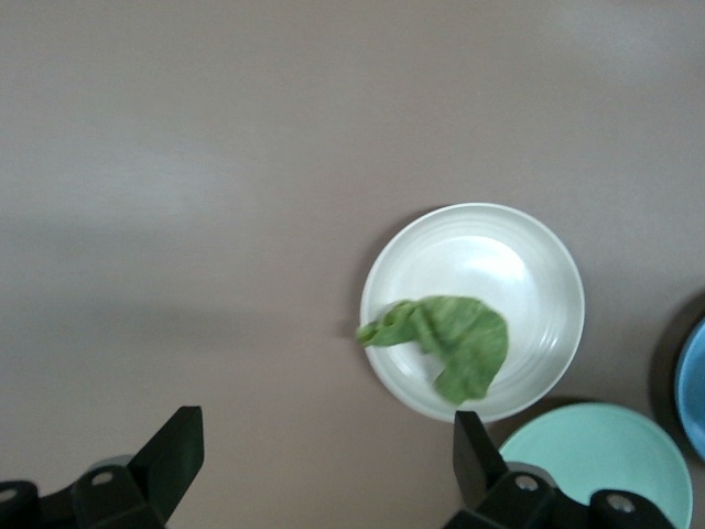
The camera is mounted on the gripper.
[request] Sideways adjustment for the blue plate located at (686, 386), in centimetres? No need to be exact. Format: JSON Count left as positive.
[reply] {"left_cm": -32}
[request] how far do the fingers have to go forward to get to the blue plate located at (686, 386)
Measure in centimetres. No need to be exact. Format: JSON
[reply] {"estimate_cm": 23}
